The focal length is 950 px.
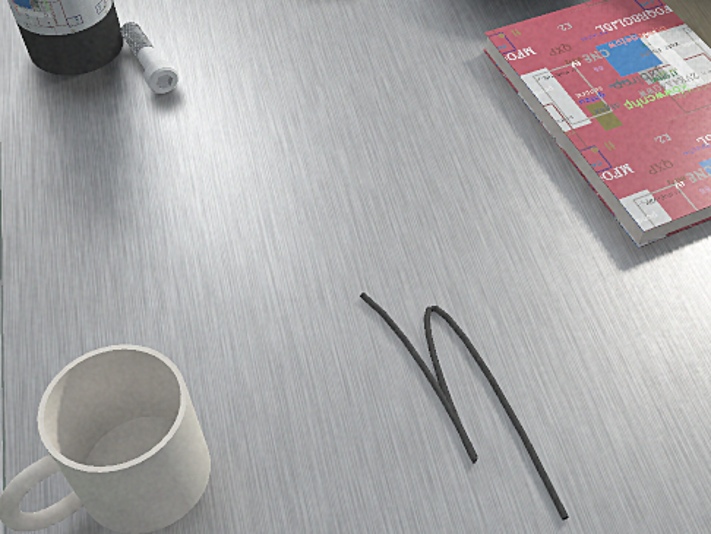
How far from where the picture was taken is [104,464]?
0.568m

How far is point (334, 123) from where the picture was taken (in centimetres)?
74.3

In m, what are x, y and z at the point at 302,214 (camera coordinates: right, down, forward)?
(-0.038, -0.038, 0.687)

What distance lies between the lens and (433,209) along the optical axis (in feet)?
2.250

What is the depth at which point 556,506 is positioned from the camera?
1.770 ft

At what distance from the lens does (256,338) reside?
24.53 inches

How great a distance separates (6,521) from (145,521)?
0.234 feet

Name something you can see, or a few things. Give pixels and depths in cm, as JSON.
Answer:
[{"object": "book", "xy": [648, 113], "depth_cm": 71.4}, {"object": "mug", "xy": [113, 429], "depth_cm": 58.2}]

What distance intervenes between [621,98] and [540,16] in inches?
4.46

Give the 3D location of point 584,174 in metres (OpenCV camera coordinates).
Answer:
(0.171, -0.069, 0.700)

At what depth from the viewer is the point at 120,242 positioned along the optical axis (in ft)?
2.221

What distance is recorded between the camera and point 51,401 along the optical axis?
51.6 cm

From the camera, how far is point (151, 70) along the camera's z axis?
2.467 ft

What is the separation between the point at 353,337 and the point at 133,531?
0.585 feet
